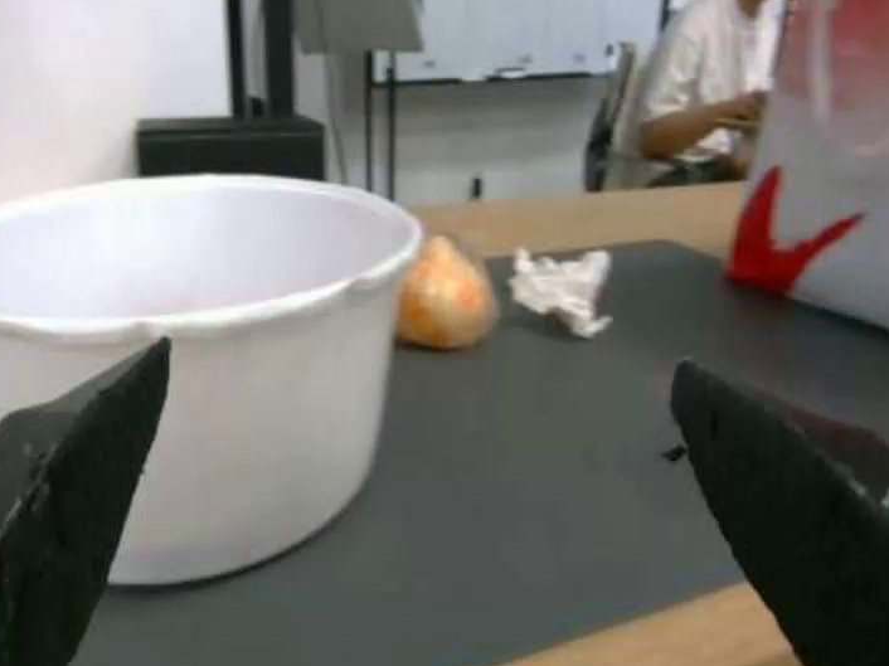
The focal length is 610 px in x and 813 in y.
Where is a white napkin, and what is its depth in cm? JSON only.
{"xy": [549, 286], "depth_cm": 46.1}
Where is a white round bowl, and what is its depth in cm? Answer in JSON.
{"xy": [268, 277], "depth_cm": 37.4}
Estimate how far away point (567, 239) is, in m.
0.689
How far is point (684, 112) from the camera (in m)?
2.014
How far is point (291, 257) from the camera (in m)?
0.368
